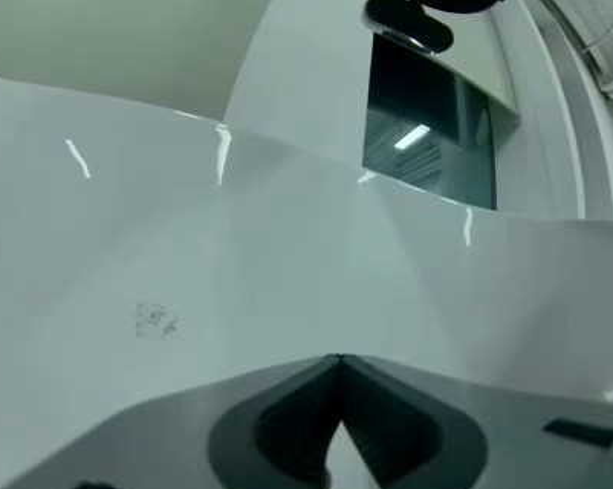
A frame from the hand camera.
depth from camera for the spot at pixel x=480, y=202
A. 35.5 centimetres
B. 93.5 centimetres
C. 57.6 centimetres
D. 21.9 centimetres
B
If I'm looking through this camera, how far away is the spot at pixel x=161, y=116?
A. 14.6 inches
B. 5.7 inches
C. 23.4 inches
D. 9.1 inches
D
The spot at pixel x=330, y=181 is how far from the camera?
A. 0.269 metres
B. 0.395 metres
A
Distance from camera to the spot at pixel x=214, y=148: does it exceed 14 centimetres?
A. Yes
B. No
A
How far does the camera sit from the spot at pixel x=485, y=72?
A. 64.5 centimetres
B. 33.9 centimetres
A
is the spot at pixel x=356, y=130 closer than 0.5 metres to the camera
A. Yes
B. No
A
